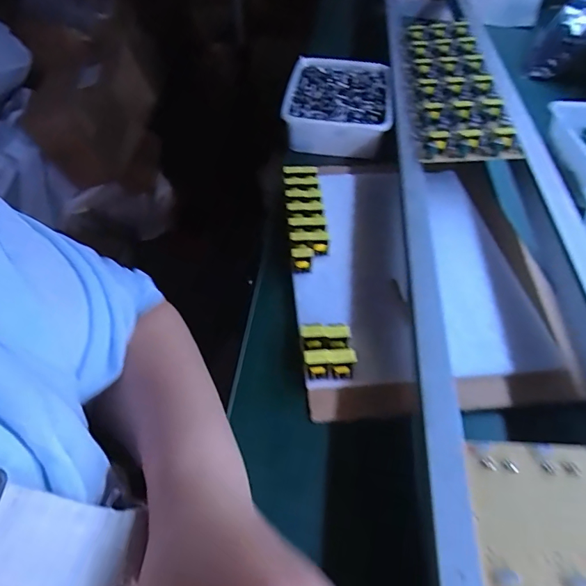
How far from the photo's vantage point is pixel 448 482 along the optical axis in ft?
0.860

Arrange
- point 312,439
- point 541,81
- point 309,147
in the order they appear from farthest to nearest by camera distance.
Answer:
point 541,81, point 309,147, point 312,439

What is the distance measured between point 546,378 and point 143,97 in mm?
1606

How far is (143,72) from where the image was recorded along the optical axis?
59.76 inches

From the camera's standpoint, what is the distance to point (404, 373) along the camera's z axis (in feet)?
1.192

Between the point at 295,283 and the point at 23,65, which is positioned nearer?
the point at 295,283

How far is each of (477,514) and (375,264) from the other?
10.71 inches

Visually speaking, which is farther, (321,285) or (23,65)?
(23,65)

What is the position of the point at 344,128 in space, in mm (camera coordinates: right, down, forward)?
(66, -210, 553)

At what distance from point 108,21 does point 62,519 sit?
1.717 m

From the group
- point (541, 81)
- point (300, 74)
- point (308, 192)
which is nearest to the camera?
point (308, 192)

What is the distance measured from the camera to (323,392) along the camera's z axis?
35.1 centimetres

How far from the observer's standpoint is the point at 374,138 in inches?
21.87

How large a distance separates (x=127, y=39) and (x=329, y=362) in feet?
5.156

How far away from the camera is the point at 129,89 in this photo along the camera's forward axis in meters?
1.544

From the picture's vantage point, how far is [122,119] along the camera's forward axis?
154.3cm

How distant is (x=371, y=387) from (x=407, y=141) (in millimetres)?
316

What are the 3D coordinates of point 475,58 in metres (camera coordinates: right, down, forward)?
(0.266, -0.341, 0.630)

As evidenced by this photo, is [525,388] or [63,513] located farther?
[525,388]

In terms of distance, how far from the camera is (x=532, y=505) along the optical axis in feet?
0.812

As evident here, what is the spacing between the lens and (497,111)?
1.717 feet

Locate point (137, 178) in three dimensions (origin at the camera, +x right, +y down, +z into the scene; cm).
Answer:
(-52.8, -38.8, 146.7)

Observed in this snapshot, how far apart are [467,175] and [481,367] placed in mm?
242
